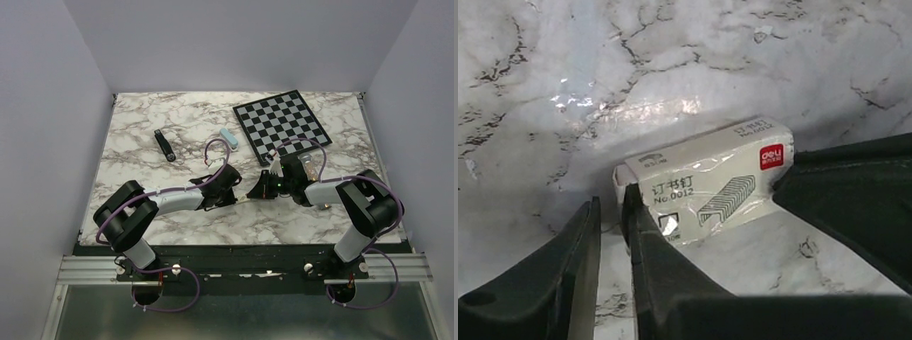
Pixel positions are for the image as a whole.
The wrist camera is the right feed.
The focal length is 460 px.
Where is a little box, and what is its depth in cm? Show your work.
Location: (707, 184)
Edge pixels: (694, 137), (724, 229)
Apparent span = √((724 - 694)² + (229 - 137)²) = 97 px
Real span ≈ 3.3 cm
Depth = focal length × real span / apparent span = 460 × 3.3 / 97 = 15.6 cm
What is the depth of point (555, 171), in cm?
14.2
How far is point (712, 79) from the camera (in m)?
0.152
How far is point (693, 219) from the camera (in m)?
0.150
